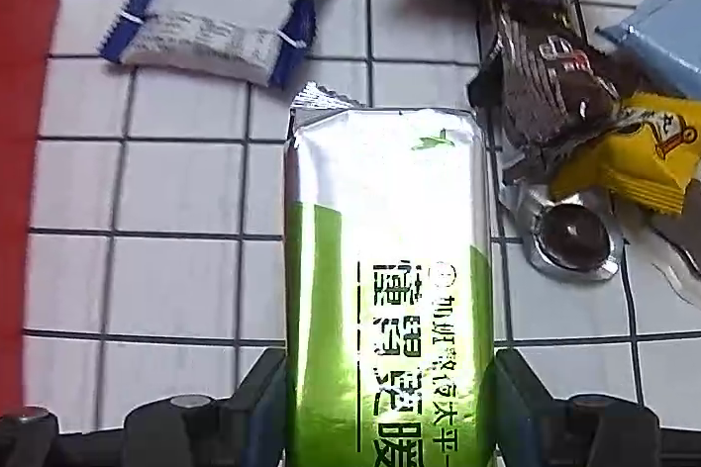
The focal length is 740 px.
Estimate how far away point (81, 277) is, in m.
0.244
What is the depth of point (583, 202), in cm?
27.5
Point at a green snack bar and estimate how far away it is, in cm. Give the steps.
Position in the image: (385, 193)
Edge pixels: (287, 327), (490, 327)
Span in the image = 490 - 287 = 203 px
Real span ~ 3.7 cm
Depth = focal length * real span / span in the image = 740 * 3.7 / 203 = 13.5 cm
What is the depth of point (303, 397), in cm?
12.6
